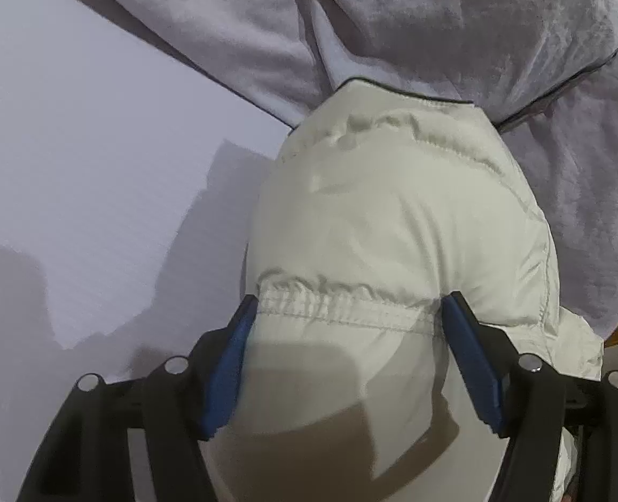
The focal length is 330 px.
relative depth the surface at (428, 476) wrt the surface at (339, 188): -0.033 m
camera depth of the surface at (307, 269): 0.110 m
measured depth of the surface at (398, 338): 0.103 m
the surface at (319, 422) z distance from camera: 0.094 m
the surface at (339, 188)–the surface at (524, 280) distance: 0.101 m
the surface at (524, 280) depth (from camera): 0.135 m
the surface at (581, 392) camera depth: 0.059 m
